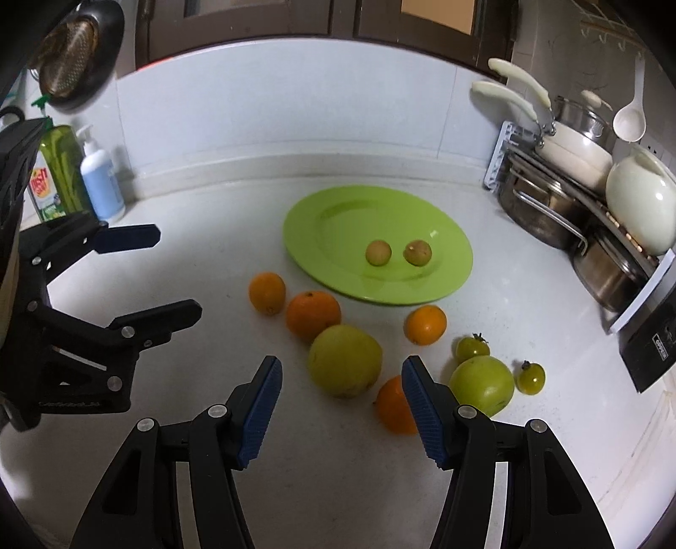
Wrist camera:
Which is it for the yellow-green fruit near (346,359) to reach the round green plate near (329,229): farther from the camera, or closer to it?
A) farther
B) closer
Answer:
A)
In the image, is the round green plate near (329,229) down or up with respect to the yellow-green fruit near (346,359)?
A) down
B) up
Answer:
B)
Looking at the gripper camera image, is the yellow-green fruit near (346,359) narrower than 3 cm?
A) No
B) Yes
Answer:
A)
